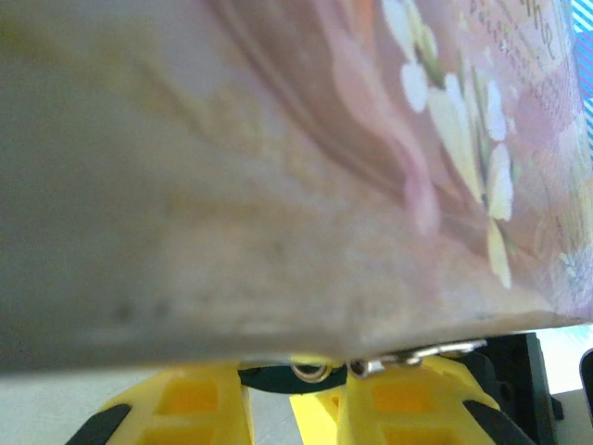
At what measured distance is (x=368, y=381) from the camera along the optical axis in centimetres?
7.0

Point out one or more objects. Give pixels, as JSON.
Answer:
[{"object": "tin", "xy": [279, 185]}, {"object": "small silvery ring", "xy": [310, 372]}, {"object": "padlock", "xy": [398, 358]}]

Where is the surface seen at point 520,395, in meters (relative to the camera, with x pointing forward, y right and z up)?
(0.141, 0.090, -0.067)

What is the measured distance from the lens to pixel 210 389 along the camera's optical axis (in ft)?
0.224

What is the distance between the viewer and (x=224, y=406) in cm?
6.2

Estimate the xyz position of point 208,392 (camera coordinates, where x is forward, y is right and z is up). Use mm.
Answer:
(67, -15, -31)

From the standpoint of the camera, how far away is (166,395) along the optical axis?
0.212 ft

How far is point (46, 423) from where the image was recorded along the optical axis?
0.136 meters

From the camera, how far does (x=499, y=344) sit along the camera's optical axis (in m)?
0.155

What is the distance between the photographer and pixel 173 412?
6.0 centimetres

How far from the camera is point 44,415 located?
135 mm
